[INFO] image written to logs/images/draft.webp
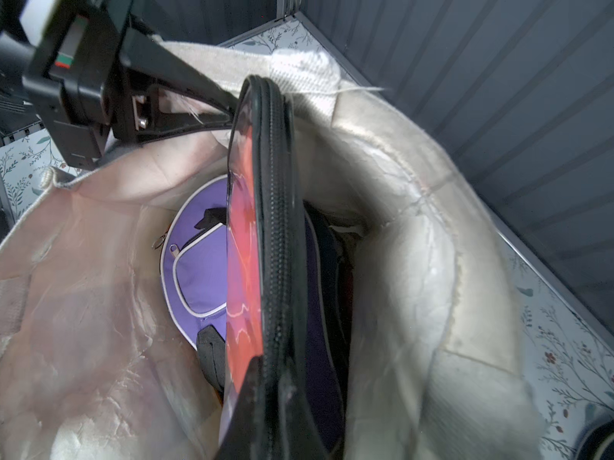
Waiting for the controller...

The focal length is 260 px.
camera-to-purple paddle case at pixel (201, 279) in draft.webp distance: 265mm
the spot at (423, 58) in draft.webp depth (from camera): 485mm
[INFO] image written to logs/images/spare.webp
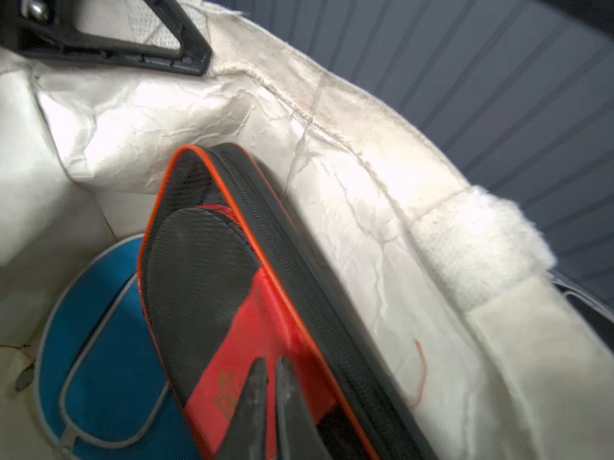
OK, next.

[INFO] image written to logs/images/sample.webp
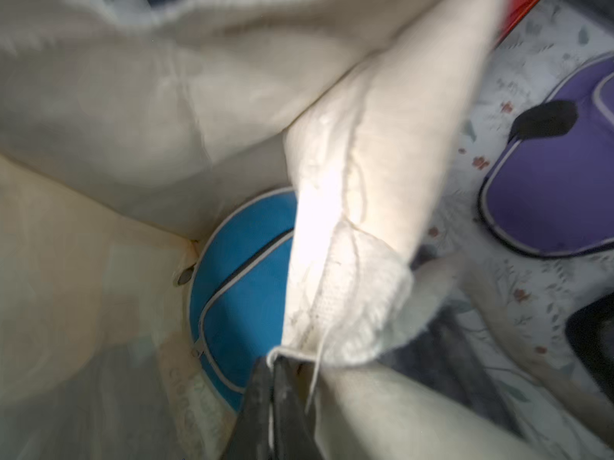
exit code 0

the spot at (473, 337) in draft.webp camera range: 109mm
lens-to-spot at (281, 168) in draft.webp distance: 94mm
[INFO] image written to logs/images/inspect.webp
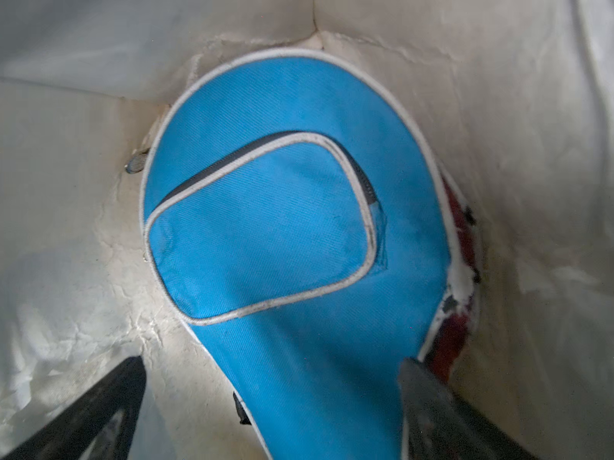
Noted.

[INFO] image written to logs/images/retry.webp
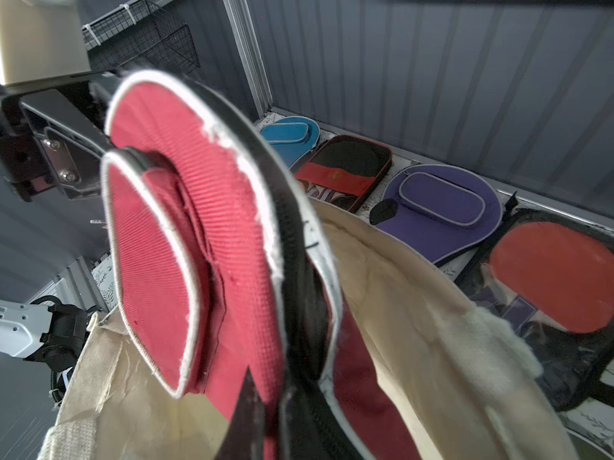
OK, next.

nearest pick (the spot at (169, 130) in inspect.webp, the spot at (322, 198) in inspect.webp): the spot at (322, 198) in inspect.webp
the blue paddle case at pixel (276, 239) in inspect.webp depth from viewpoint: 137mm
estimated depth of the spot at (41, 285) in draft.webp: 165mm
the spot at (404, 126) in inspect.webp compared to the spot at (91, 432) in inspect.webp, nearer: the spot at (91, 432) in inspect.webp
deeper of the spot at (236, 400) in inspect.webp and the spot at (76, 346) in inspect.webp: the spot at (236, 400) in inspect.webp
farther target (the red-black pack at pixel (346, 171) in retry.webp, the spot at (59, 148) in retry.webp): the red-black pack at pixel (346, 171) in retry.webp
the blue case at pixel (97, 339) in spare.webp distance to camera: 214mm
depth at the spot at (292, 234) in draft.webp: 89mm
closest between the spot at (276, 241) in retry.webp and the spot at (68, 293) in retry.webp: the spot at (276, 241) in retry.webp
